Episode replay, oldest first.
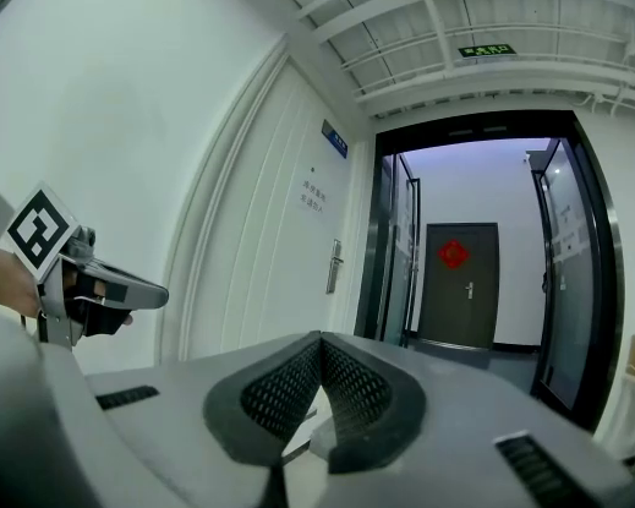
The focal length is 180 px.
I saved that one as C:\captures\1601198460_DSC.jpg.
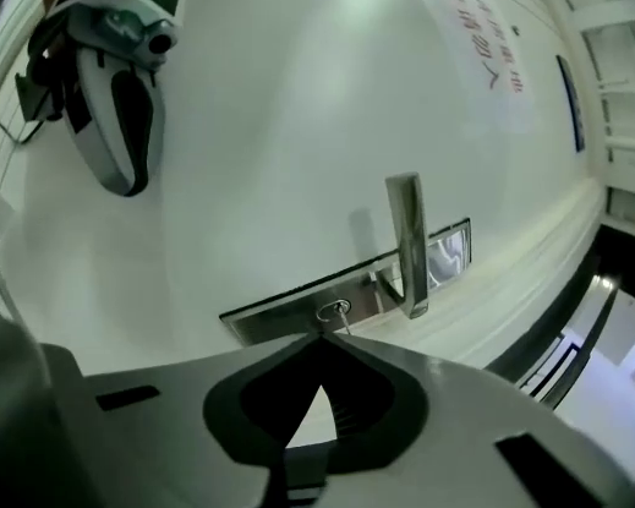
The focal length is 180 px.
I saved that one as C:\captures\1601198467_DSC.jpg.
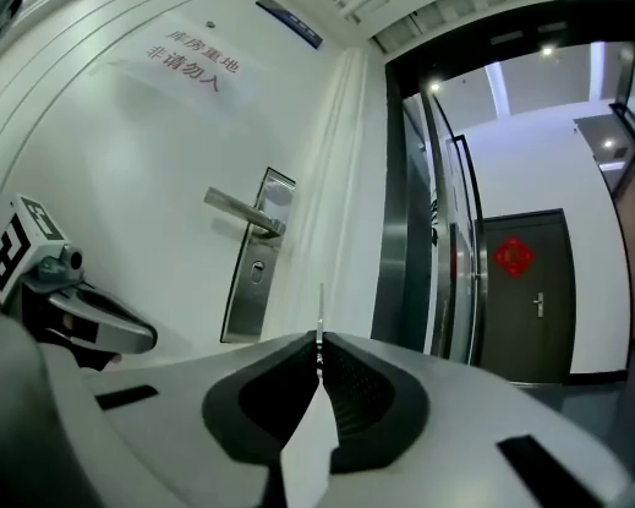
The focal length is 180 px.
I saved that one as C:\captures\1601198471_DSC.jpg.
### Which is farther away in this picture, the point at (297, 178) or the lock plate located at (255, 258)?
the point at (297, 178)

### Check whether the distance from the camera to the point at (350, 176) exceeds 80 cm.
no

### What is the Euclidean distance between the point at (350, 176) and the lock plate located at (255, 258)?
about 30.1 cm

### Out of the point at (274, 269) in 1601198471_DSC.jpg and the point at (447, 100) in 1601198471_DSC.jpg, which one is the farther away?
the point at (447, 100) in 1601198471_DSC.jpg

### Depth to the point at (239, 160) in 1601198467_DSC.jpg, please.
about 15.1 cm

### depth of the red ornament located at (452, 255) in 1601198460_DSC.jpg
about 281.0 cm

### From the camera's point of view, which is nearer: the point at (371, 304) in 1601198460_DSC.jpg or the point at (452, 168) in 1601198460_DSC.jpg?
the point at (371, 304) in 1601198460_DSC.jpg

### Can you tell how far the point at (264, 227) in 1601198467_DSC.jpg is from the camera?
about 17.3 cm

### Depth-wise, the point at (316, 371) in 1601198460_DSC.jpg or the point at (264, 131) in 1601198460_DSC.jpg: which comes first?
the point at (316, 371) in 1601198460_DSC.jpg

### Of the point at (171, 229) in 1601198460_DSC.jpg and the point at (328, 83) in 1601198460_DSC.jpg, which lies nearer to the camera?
the point at (171, 229) in 1601198460_DSC.jpg

